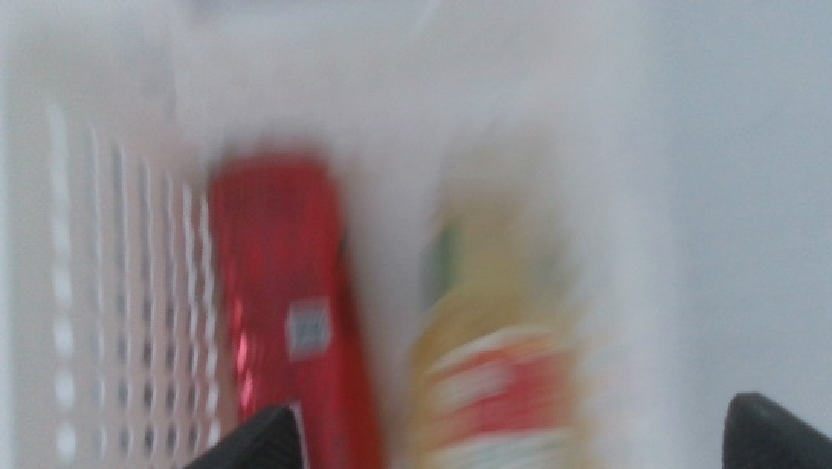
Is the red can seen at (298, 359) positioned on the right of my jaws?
no
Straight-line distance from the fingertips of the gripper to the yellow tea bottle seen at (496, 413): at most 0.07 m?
no
